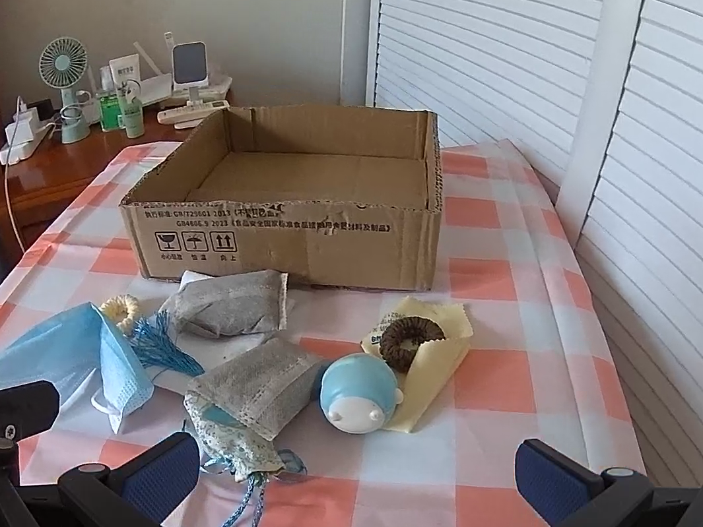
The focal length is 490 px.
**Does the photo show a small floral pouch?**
Yes

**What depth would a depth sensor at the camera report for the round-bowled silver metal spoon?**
Not visible

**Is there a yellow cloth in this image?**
Yes

